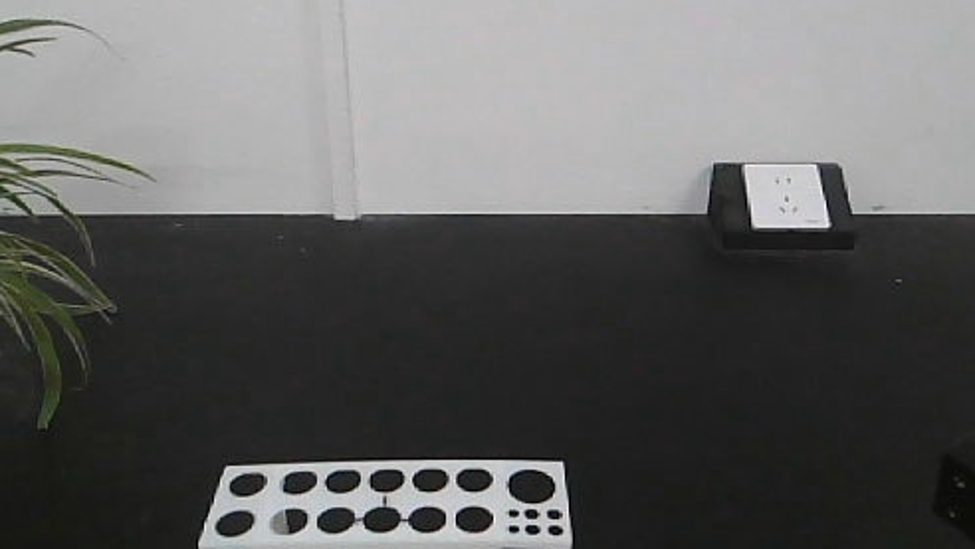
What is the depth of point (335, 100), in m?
1.083
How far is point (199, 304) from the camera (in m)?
1.011
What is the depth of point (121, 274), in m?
1.056
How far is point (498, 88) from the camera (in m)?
1.095
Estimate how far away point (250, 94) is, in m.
1.092
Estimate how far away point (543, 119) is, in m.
1.107
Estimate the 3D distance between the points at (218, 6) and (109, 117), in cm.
19.0
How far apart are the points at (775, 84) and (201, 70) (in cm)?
63.3
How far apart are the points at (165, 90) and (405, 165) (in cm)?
27.8
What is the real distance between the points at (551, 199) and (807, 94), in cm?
30.9
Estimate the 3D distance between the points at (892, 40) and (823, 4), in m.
0.093
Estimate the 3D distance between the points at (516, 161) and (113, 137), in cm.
46.0
